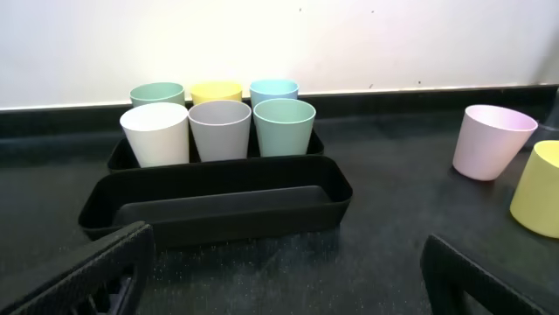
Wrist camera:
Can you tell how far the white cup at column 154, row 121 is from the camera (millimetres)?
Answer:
around 367mm
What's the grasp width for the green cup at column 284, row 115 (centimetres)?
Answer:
around 6.9cm
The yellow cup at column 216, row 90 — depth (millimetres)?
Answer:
around 469mm
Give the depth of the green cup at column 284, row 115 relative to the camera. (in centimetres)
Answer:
around 40.5cm
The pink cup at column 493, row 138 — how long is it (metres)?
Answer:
around 0.105m
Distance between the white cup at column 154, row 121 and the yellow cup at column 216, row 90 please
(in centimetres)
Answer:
around 13.5cm
